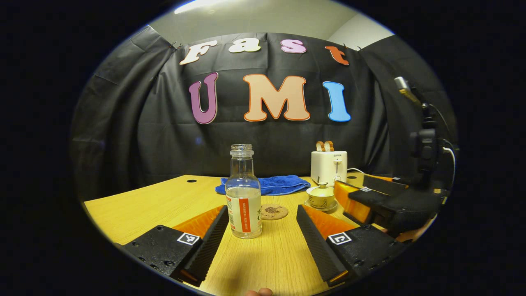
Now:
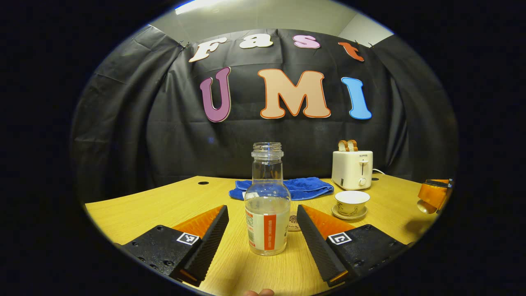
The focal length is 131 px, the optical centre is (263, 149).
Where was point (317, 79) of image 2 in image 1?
[299, 84]
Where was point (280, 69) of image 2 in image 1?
[265, 74]
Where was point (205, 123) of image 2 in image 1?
[193, 125]
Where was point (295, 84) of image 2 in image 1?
[277, 89]
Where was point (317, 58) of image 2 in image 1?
[301, 63]
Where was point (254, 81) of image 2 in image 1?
[240, 85]
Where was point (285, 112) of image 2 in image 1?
[267, 115]
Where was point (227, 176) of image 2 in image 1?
[213, 175]
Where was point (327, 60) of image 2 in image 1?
[311, 65]
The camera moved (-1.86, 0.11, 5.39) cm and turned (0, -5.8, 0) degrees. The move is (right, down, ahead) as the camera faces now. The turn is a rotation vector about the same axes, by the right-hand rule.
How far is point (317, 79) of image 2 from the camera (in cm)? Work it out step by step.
Match in image 1: (299, 84)
Lens distortion: too large to triangulate
Depth by eye: about 53.4 cm
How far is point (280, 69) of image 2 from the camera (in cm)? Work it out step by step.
Match in image 1: (265, 74)
Lens distortion: too large to triangulate
Depth by eye: about 55.5 cm
